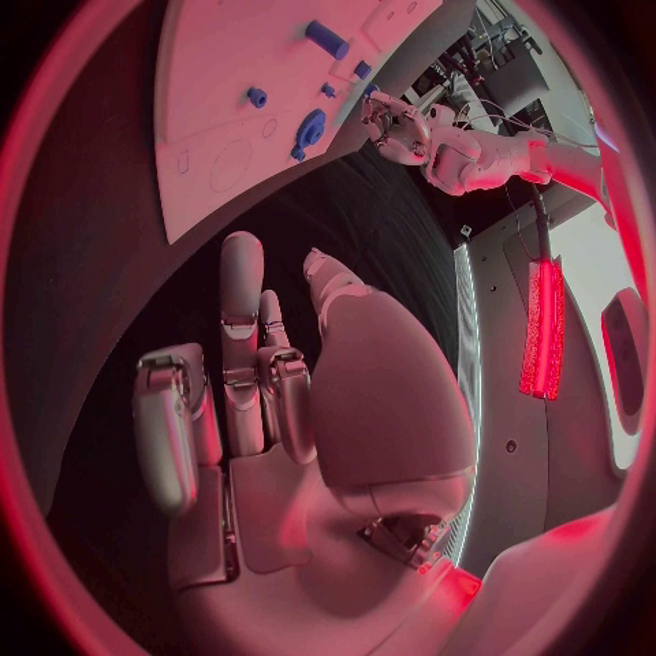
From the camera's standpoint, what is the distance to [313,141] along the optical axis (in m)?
0.256

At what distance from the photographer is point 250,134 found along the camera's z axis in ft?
0.528

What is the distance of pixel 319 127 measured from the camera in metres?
0.238

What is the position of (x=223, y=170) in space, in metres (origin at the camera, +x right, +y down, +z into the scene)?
(-0.117, -0.149, 0.170)

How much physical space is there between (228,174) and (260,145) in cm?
5.3

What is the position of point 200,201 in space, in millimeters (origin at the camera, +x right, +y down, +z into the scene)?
(-146, -121, 172)

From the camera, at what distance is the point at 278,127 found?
188 mm

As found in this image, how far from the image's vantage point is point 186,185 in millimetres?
136

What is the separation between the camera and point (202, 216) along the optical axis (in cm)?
19.7

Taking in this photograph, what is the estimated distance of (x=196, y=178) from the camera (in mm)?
142

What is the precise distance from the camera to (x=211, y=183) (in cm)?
16.8

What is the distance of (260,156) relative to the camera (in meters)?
0.209

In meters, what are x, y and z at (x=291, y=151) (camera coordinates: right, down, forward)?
(-0.054, -0.247, 0.264)
